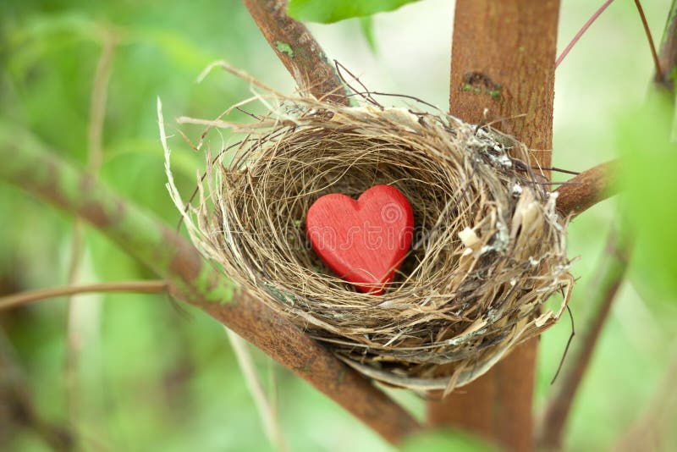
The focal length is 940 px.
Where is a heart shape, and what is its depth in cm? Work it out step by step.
Pixel: (362, 235)
Opposite edges: (306, 217), (408, 250)
Apparent size = sqrt((408 - 306)^2 + (250 - 217)^2) = 107 px
Actual size ≈ 2.7 cm
Depth = focal length * actual size / apparent size = 940 * 2.7 / 107 = 23.7 cm
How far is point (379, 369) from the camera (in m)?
0.214
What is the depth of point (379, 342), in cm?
20.9
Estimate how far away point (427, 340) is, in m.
0.207
